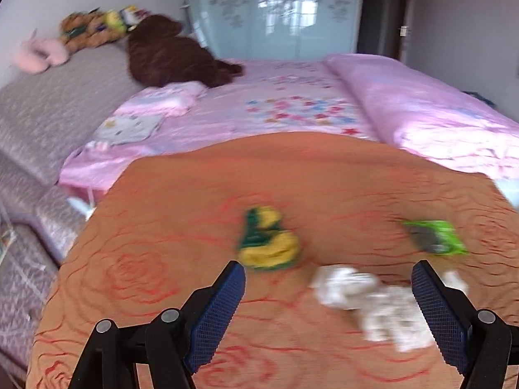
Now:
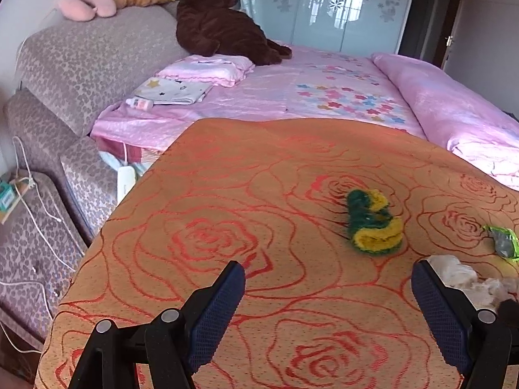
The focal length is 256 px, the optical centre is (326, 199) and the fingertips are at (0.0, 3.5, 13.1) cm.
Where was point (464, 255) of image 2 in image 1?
[381, 258]
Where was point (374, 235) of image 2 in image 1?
[257, 252]
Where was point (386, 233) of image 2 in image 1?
[271, 249]
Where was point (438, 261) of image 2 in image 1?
[321, 273]
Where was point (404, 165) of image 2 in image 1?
[327, 171]
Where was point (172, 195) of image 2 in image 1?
[107, 235]
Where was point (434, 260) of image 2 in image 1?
[320, 272]
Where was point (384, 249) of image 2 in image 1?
[279, 264]
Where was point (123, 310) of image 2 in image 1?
[75, 336]
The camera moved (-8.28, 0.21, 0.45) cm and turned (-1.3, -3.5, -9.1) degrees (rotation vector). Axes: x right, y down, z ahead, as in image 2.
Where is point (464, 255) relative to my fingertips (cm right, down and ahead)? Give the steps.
Match in image 1: (381, 258)
Lens distortion: too large to triangulate
Depth by eye ≈ 22.8 cm
Right of the camera ≈ 14.0 cm
Down from the camera ≈ 5.6 cm
From the fingertips = (right, down, depth) − fingertips = (14.0, 5.6, 22.8) − (0.0, 3.5, 13.1) = (14.0, 2.1, 9.7) cm
Between the fingers? no
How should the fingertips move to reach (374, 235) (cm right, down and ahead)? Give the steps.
Match in image 1: (257, 252)
Lens distortion: small
Without the rotation = (257, 252) rotated by (1.3, 3.5, 9.1) degrees = (267, 235)
Shift in x = 267 − 374 = -107 px
Pixels from centre = 267 − 326 = -59 px
Depth = (focal length × move right − pixels from centre × move ahead) / shift = (256 × (-8.28) − (-59) × 0.45) / (-107) = (-2119.68 − (-26.55)) / (-107) = -2093.13 / (-107) = 19.6 cm
Right of the camera = (x − centre x) × depth / focal length = (374 − 326) × 19.6 / 256 = 3.7 cm
Down from the camera = (y − centre y) × depth / focal length = (235 − 199) × 19.6 / 256 = 2.8 cm
From the fingertips = (right, down, depth) − fingertips = (3.7, 2.8, 19.6) − (0.0, 3.5, 13.1) = (3.7, -0.7, 6.5) cm
Between the fingers? no
